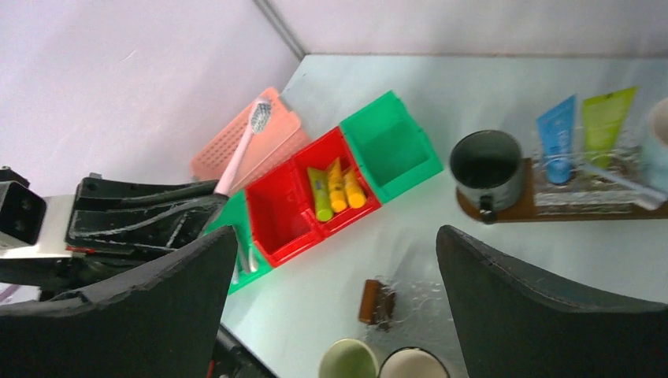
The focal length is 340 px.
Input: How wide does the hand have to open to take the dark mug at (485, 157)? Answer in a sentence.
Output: For the dark mug at (485, 157), the width is 9.2 cm.
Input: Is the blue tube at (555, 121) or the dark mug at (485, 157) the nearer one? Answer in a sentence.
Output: Comparing the blue tube at (555, 121) and the dark mug at (485, 157), the smaller distance from the camera belongs to the blue tube.
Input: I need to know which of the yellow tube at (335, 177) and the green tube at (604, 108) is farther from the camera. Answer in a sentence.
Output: Of the yellow tube at (335, 177) and the green tube at (604, 108), the more remote from the camera is the yellow tube.
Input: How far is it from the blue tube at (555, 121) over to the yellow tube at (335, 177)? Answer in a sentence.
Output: A string stretched from the blue tube at (555, 121) to the yellow tube at (335, 177) would measure 37.7 cm.
